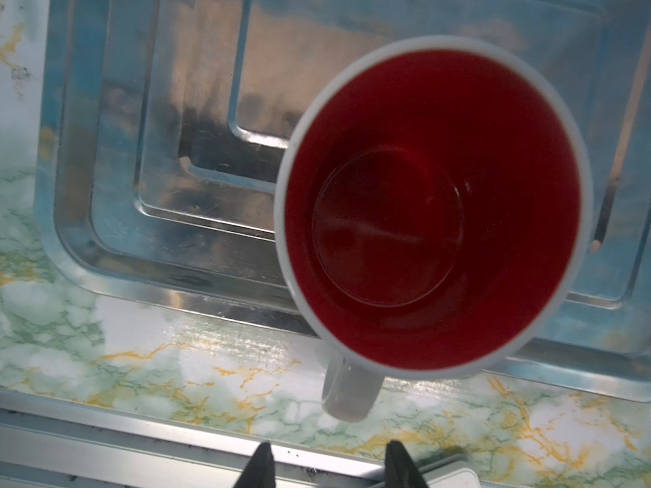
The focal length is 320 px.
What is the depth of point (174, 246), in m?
0.174
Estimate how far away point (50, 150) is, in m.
0.169
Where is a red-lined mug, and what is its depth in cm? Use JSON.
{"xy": [435, 193], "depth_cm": 16.2}
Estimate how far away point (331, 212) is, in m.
0.163
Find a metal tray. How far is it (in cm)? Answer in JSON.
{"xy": [183, 83], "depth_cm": 16.8}
